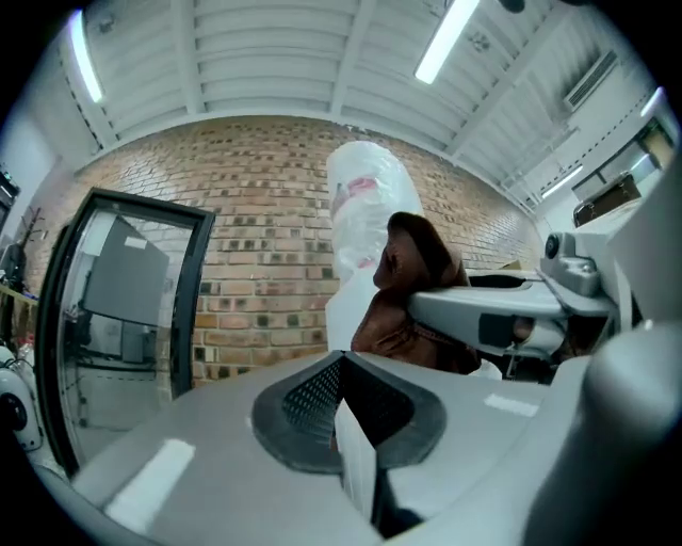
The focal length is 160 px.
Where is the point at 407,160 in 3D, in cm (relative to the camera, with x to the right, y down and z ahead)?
(59.4, -98.3, 118.2)

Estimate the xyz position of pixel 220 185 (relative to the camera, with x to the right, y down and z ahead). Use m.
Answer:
(-0.619, -0.455, 0.660)

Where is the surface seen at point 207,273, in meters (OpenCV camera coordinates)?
(-0.509, 0.003, 0.518)

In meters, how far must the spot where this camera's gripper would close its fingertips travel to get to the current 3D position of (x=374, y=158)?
0.46

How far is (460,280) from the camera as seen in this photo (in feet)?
0.34

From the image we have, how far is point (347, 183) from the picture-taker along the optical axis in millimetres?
374

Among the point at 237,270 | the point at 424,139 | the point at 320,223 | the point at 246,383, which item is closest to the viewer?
the point at 246,383

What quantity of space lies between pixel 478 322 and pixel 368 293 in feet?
0.44

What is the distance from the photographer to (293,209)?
70.7 cm

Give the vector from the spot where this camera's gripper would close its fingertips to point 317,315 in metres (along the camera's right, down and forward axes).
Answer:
(-0.091, 0.102, 0.466)

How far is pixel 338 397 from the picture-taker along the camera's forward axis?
3.73 inches

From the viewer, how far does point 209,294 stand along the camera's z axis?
19.57 inches

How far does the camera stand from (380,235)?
11.67 inches

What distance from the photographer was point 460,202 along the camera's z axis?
1185 mm

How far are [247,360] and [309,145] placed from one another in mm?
1262

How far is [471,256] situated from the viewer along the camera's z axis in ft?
3.12

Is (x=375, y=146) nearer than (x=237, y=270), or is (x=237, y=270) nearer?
(x=375, y=146)

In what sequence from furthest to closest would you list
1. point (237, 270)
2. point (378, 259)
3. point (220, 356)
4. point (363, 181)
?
point (237, 270), point (220, 356), point (363, 181), point (378, 259)

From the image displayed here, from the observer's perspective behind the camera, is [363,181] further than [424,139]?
No

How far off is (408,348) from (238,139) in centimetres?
142.8

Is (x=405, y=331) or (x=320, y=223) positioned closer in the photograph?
(x=405, y=331)

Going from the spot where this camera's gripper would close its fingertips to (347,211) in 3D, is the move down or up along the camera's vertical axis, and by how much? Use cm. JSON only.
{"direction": "up", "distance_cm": 18.9}

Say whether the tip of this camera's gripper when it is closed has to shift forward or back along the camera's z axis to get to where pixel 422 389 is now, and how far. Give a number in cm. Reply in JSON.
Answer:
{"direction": "back", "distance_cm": 5.4}

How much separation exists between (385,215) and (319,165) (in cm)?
79.8

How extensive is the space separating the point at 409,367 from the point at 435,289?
55 mm

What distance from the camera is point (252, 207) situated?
0.66 metres

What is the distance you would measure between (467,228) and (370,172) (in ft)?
3.84
